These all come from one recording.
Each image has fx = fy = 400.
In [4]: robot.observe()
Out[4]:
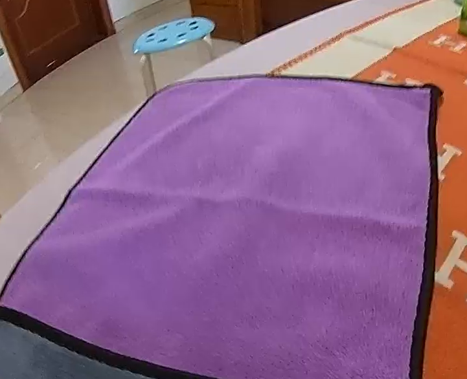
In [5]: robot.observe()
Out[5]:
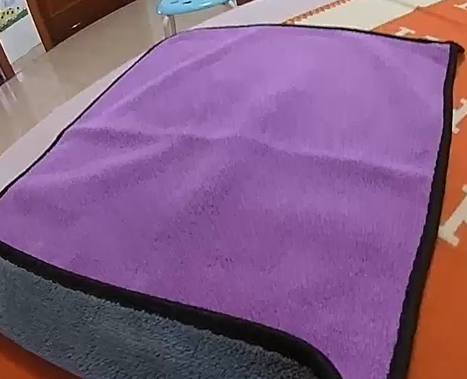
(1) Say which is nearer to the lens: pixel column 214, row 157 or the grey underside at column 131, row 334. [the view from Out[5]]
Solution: The grey underside at column 131, row 334.
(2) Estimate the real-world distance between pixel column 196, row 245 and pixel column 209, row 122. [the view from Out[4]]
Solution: Roughly 14.1 centimeters.
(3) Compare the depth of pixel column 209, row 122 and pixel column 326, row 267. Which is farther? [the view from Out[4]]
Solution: Pixel column 209, row 122.
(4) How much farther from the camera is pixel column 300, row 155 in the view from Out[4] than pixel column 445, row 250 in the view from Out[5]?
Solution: 12.1 centimeters.
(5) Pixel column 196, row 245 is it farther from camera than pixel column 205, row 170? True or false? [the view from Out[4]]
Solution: False.
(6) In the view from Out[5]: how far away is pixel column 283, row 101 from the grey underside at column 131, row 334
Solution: Roughly 19.0 centimeters.
